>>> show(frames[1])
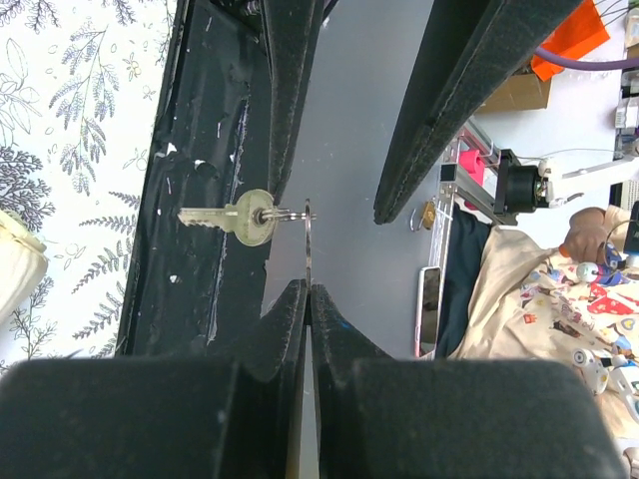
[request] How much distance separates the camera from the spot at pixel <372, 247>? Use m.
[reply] about 0.521 m
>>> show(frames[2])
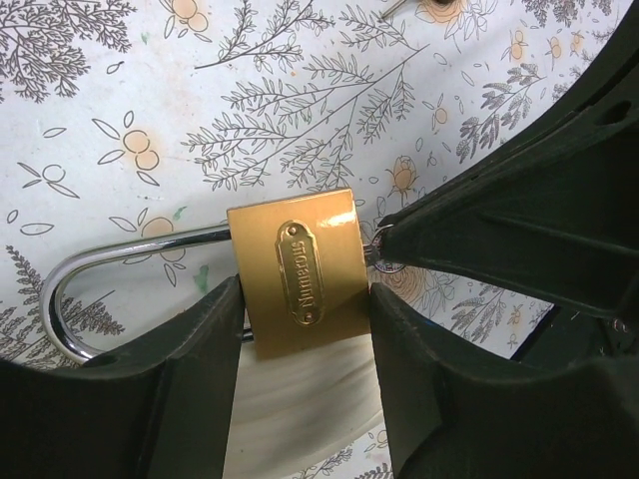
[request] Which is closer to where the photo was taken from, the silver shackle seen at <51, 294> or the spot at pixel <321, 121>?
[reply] the silver shackle seen at <51, 294>
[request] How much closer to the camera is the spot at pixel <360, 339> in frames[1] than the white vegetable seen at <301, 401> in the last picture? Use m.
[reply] 0.077 m
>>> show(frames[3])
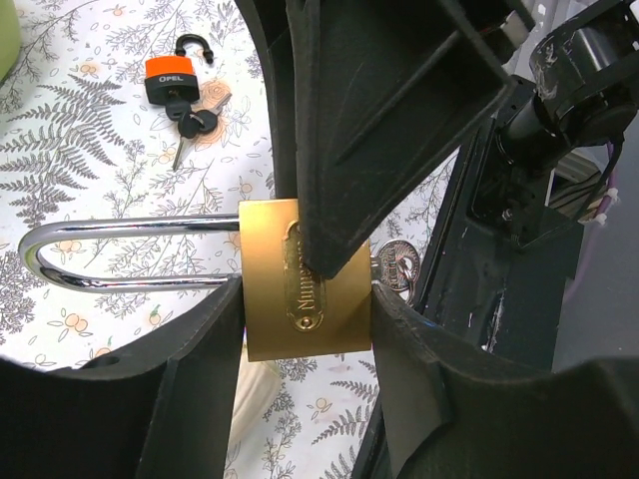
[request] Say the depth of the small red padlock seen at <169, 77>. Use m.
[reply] about 0.345 m
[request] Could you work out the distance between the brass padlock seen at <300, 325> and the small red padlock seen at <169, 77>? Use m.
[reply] about 0.299 m
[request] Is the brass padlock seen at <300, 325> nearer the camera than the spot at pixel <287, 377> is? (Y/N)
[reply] Y
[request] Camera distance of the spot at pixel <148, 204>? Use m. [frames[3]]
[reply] about 0.326 m
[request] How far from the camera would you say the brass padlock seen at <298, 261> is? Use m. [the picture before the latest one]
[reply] about 0.139 m
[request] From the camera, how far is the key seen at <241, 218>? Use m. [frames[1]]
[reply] about 0.150 m
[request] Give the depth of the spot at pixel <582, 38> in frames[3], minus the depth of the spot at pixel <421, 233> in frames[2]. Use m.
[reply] 0.140 m
